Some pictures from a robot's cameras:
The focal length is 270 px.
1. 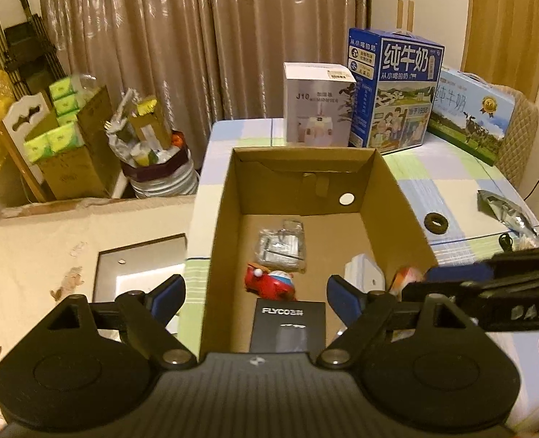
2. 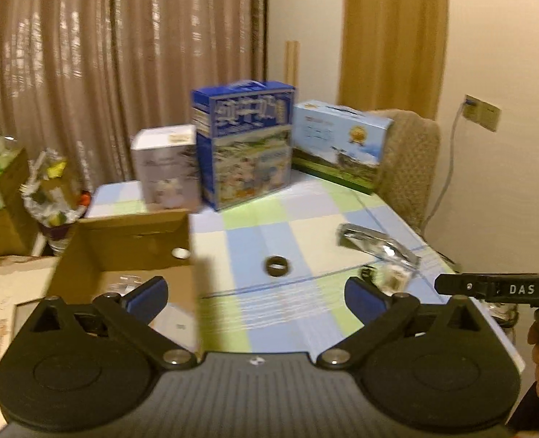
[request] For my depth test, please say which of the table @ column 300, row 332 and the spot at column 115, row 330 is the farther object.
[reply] the table @ column 300, row 332
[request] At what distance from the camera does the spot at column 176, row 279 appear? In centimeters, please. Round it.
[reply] 47 cm
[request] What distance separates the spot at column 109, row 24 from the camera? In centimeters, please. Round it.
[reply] 95 cm
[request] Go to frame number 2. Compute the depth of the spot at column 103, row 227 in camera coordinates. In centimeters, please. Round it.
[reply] 40 cm
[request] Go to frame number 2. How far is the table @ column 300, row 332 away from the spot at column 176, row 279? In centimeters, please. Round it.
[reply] 24 cm
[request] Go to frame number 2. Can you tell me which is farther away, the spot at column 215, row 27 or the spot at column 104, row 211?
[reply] the spot at column 215, row 27
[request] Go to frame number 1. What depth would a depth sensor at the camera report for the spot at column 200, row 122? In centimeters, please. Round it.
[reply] 158 cm
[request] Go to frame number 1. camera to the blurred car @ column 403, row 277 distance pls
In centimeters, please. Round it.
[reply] 18 cm
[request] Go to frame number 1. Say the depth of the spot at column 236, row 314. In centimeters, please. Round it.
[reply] 32 cm
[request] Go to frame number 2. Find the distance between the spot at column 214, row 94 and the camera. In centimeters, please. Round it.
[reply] 49 cm
